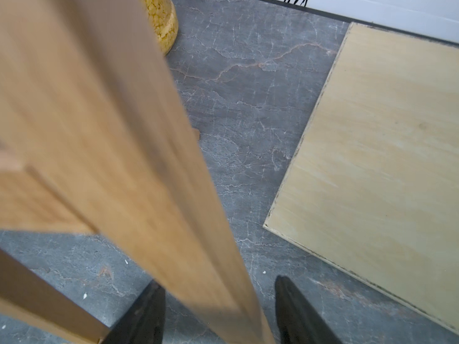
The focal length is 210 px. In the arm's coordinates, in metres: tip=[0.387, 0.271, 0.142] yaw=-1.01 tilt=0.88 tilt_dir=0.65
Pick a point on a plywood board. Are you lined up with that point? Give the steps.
Plywood board: at (402, 194)
Going straight down, the gripper lands at: (234, 276)
Error right in the image ~ 0.173 m
Error up in the image ~ 0.073 m
Image right, in the arm's axes = (cos(yaw), sin(yaw)) = (cos(-1.01), sin(-1.01)) = (0.532, -0.847)
Image up, in the arm's axes = (-sin(yaw), cos(yaw)) = (0.847, 0.532)
Move = error right * image right + error up * image up = 0.173 * (0.532, -0.847) + 0.073 * (0.847, 0.532) = (0.154, -0.108) m
Goal = tip + move = (0.387, 0.271) + (0.154, -0.108) = (0.541, 0.163) m
Distance to move = sqrt(0.154**2 + (-0.108)**2) = 0.188 m
Lined up (within 0.02 m)? 0.188 >= 0.02, so no
